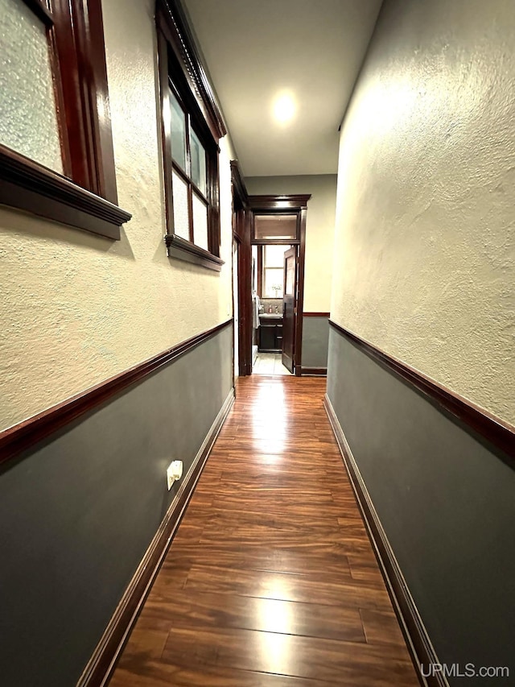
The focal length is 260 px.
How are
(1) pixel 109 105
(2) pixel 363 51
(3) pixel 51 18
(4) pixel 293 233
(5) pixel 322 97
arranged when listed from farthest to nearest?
(4) pixel 293 233 > (5) pixel 322 97 > (2) pixel 363 51 > (1) pixel 109 105 > (3) pixel 51 18

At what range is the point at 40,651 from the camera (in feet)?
2.00

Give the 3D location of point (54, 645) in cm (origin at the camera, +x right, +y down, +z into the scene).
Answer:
(-50, 75, 65)

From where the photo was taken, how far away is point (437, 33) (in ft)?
2.86

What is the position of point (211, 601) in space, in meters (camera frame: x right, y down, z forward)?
(-0.19, 1.04, 1.05)

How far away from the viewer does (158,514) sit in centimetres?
119

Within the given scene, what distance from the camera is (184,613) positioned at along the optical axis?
1.01 metres

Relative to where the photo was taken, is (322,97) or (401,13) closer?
(401,13)

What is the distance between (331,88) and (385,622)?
10.5ft

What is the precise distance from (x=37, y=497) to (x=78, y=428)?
0.17m

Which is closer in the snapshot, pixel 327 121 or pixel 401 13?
pixel 401 13

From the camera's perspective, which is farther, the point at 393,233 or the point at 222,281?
the point at 222,281

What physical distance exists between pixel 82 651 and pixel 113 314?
0.97 metres

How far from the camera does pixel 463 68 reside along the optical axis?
0.74 m

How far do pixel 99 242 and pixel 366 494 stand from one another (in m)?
1.70

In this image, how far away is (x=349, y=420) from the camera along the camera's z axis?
1.88 metres

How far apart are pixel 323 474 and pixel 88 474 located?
151 centimetres

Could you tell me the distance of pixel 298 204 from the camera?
3564mm

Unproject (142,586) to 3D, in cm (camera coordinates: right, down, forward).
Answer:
(-45, 96, 103)

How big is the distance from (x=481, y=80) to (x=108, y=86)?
105 centimetres

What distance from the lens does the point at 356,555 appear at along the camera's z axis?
4.08ft

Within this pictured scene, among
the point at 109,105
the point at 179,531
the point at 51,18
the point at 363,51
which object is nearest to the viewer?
the point at 51,18

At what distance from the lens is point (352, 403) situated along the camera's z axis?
182 cm
